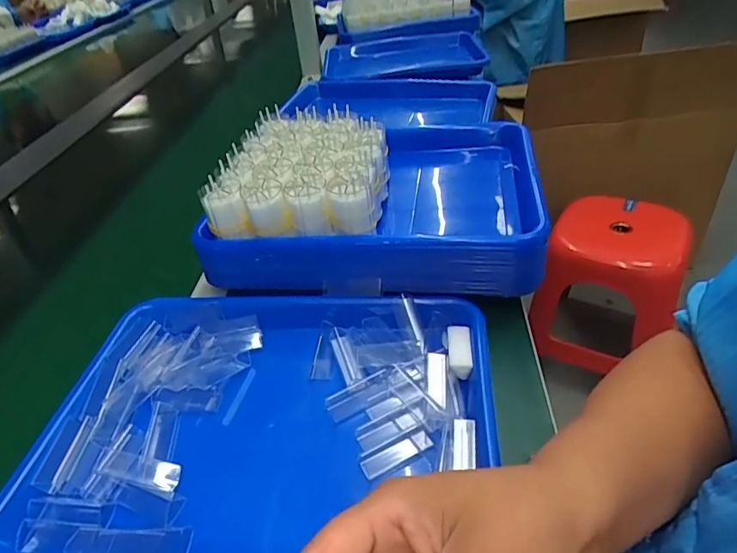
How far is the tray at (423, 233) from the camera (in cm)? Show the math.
Endpoints: (194, 227), (549, 227)
Physical size ≈ 39.0 cm
Size in pixels = 549 − 194 = 355 px
Focal length ≈ 510 px
Distance = focal length × physical size ÷ size in pixels = 510 × 39.0 ÷ 355 = 56.0 cm
